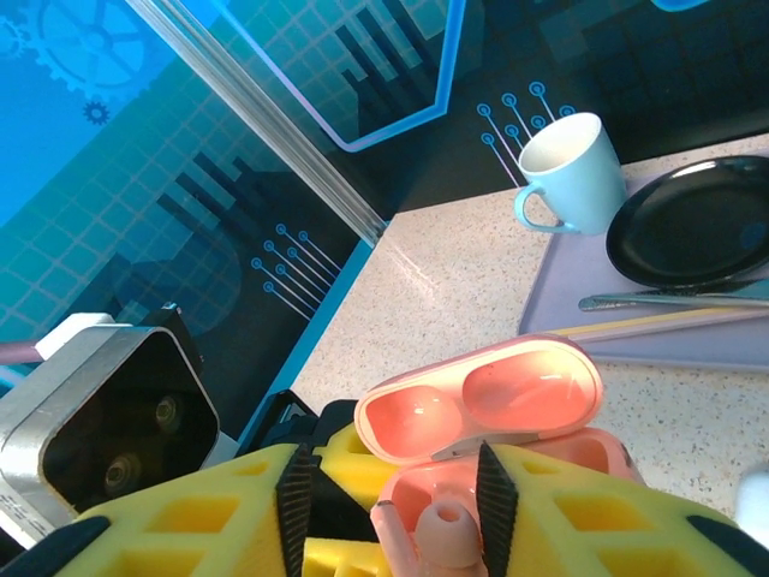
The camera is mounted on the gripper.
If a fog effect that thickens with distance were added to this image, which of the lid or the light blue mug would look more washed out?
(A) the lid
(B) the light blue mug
(B)

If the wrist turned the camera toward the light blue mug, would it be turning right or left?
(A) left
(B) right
(B)

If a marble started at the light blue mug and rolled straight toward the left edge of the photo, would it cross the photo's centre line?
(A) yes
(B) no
(A)

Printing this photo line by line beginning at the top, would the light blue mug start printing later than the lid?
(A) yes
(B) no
(B)

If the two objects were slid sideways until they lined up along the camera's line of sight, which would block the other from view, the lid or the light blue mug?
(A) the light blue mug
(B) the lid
(B)

